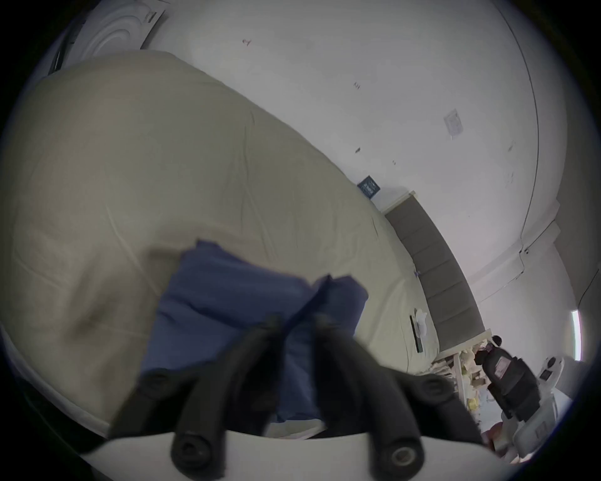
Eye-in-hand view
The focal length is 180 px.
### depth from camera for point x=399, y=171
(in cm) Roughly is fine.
Around 117 cm.

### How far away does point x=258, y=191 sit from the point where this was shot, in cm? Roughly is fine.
Around 30 cm.

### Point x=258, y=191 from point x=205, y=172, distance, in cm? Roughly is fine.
Around 10 cm.

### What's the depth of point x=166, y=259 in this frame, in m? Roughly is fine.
Around 0.14 m.

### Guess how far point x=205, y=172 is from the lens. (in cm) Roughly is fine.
Around 23 cm.

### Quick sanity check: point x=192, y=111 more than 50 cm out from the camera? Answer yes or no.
No.

